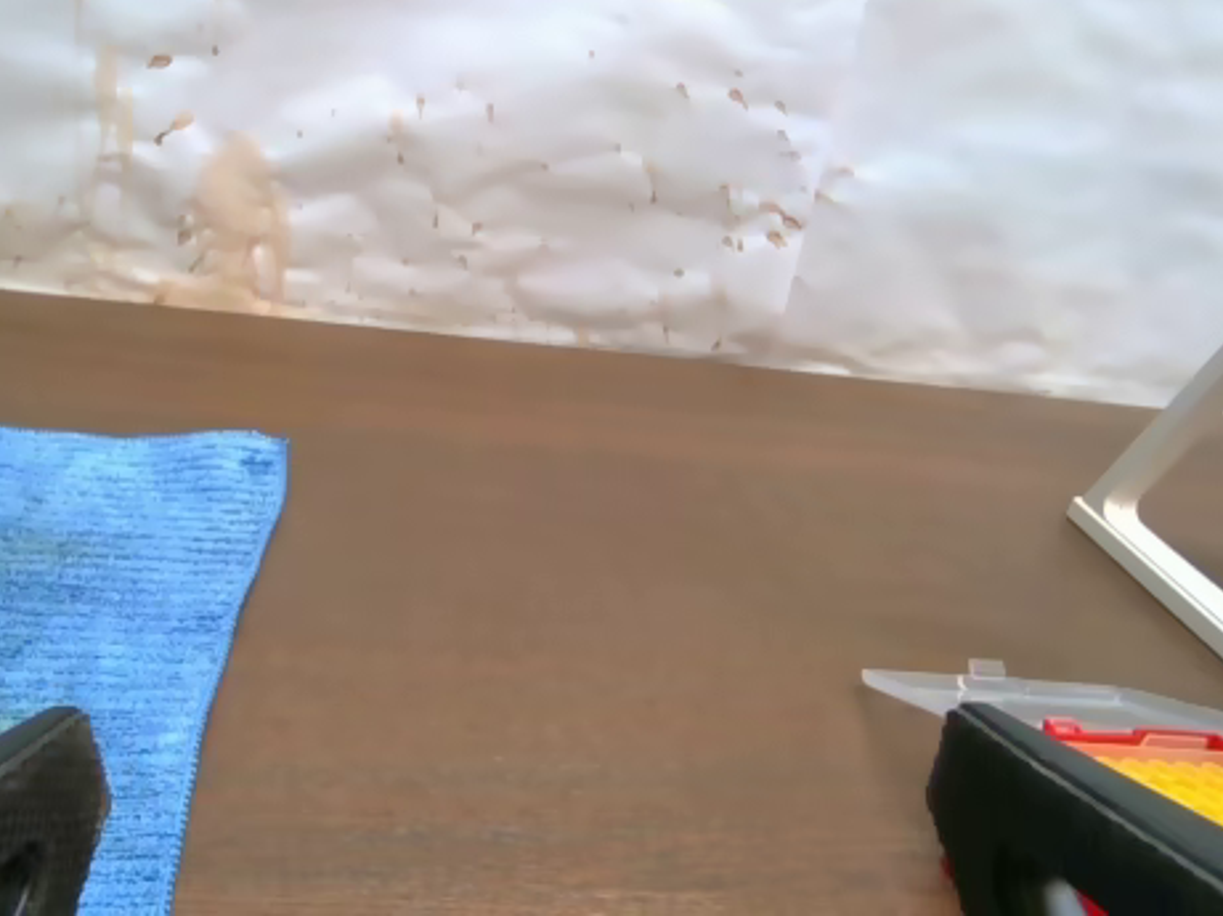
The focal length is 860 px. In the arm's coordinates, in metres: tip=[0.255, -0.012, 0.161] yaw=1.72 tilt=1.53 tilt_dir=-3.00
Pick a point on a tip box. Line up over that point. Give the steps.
Tip box: at (1221, 763)
Where the gripper would land: below the image
Offset right in the image ≈ 0.241 m
Offset up in the image ≈ 0.136 m
Image right, in the arm's axes = (cos(yaw), sin(yaw)) = (cos(1.72), sin(1.72)) = (-0.149, 0.989)
Image up, in the arm's axes = (-sin(yaw), cos(yaw)) = (-0.989, -0.149)
Move = offset right × image right + offset up × image up = 0.241 × (-0.149, 0.989) + 0.136 × (-0.989, -0.149) = (-0.170, 0.218) m
New position = tip + move = (0.255, -0.012) + (-0.170, 0.218) = (0.085, 0.206) m
Distance to move = √((-0.170)² + 0.218²) = 0.276 m
Lined up before the move (within 0.02 m)? 0.276 ≥ 0.02, so no
